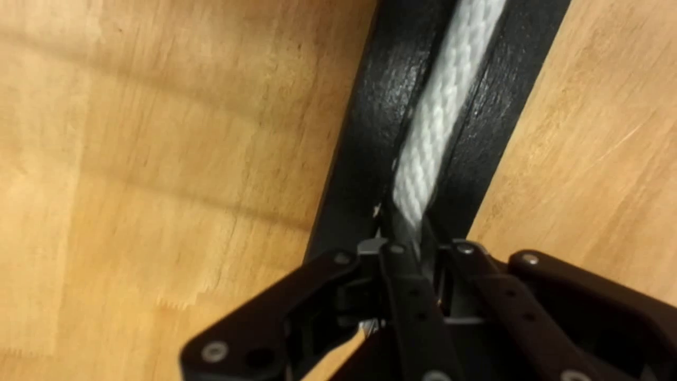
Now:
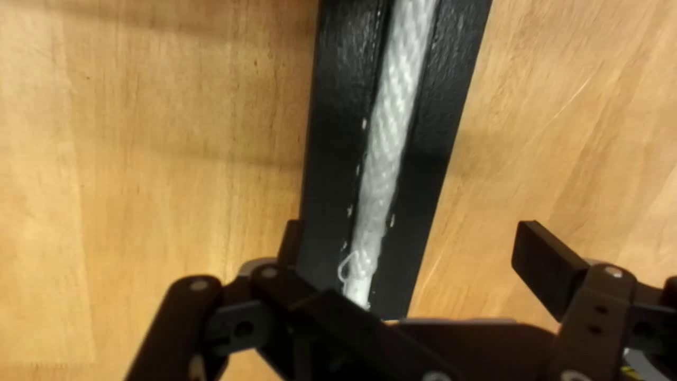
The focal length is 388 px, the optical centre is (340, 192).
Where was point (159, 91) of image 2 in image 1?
[193, 59]
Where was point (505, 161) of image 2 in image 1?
[540, 199]
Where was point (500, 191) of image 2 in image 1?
[530, 231]
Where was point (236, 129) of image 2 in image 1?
[266, 114]
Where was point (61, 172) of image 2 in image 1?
[68, 128]
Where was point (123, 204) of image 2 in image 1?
[127, 175]
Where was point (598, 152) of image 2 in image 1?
[638, 206]
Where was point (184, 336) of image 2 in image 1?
on the gripper
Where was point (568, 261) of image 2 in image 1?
on the gripper
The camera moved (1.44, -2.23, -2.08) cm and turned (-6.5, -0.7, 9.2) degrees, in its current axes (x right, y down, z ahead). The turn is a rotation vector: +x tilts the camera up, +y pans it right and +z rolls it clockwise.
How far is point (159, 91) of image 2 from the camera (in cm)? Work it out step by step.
Same point in image 1: (193, 59)
Lens distortion: small
Corrected for the turn = (193, 59) rotated by (6.5, 0.7, -9.2) degrees = (168, 35)
Shift in y = 35 - 91 = -56 px
Pixels from centre = 35 - 192 = -157 px
Depth = (focal length · move down - pixels from centre · move ahead) / shift = (388 · (-2.23) - (-157) · (-2.08)) / (-56) = (-865.24 - 326.56) / (-56) = -1191.8 / (-56) = 21.3 cm
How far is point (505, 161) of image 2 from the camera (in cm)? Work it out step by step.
Same point in image 1: (540, 199)
Lens distortion: small
Corrected for the turn = (540, 199) rotated by (6.5, 0.7, -9.2) degrees = (543, 122)
Shift in y = 122 - 161 = -39 px
Pixels from centre = 122 - 192 = -70 px
Depth = (focal length · move down - pixels from centre · move ahead) / shift = (388 · (-2.23) - (-70) · (-2.08)) / (-39) = (-865.24 - 145.6) / (-39) = -1010.84 / (-39) = 25.9 cm
